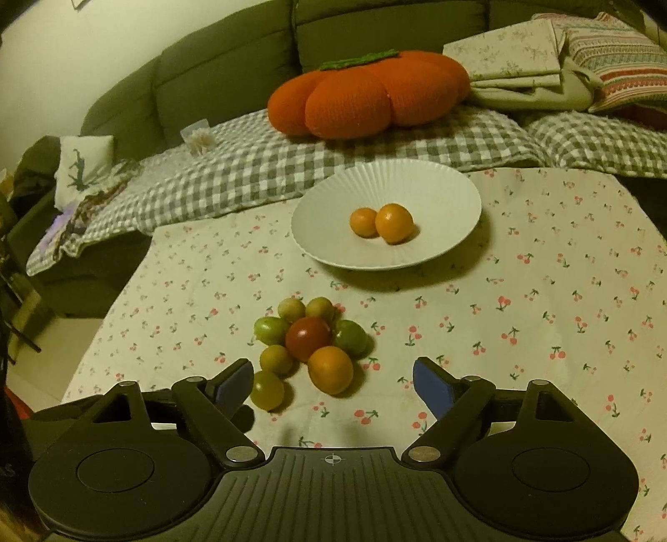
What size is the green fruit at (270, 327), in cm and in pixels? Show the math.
Real size ≈ 2.6 cm
Edges: (265, 344), (274, 317)
Apparent size = √((274 - 265)² + (344 - 317)²) = 28 px
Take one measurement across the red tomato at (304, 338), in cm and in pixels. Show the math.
Real size ≈ 3.9 cm
Edges: (288, 351), (325, 323)
Apparent size = √((325 - 288)² + (351 - 323)²) = 46 px
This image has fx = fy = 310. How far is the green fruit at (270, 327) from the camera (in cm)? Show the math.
Depth = focal length × real size / apparent size = 310 × 2.6 / 28 = 28.8 cm
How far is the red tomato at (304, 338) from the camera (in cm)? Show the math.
Depth = focal length × real size / apparent size = 310 × 3.9 / 46 = 26.3 cm
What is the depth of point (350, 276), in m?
0.318
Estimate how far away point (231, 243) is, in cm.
43.6
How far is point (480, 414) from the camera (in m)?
0.072
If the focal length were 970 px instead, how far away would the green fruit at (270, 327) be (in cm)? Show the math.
Depth = focal length × real size / apparent size = 970 × 2.6 / 28 = 90.1 cm
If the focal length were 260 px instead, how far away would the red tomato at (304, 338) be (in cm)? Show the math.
Depth = focal length × real size / apparent size = 260 × 3.9 / 46 = 22.0 cm
